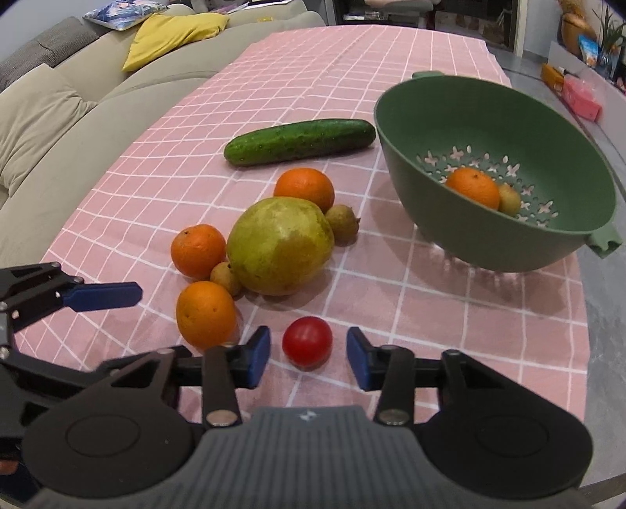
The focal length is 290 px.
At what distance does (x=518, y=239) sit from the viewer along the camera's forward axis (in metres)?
0.125

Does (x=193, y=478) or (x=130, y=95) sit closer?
(x=193, y=478)

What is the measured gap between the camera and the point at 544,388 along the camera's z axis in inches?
5.29

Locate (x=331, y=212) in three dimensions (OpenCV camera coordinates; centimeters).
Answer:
(1.6, -3.8, 21.0)

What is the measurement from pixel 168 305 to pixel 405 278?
0.183 m

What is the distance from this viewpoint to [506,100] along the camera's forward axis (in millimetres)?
203

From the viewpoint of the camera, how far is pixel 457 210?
138 millimetres

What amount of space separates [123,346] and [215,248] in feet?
0.381

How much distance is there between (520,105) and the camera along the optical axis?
0.196 metres

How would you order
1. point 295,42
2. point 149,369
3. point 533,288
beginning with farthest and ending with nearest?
1. point 295,42
2. point 533,288
3. point 149,369

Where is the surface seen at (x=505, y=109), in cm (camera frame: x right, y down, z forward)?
(19.2, -15.1, 21.0)

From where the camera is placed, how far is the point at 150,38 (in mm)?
854

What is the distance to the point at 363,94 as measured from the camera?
0.365m

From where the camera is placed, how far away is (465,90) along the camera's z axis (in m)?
0.216

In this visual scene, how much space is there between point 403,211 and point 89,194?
439 millimetres

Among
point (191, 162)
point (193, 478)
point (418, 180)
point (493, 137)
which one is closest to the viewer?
point (193, 478)

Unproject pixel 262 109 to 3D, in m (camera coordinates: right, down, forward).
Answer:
(-0.067, -0.224, 0.380)

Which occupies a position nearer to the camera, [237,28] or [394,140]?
[394,140]

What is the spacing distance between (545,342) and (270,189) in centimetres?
26.7

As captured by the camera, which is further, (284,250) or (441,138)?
(441,138)

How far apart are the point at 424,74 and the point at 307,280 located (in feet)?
0.712

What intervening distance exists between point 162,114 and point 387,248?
0.528 meters

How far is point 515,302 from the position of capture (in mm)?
172
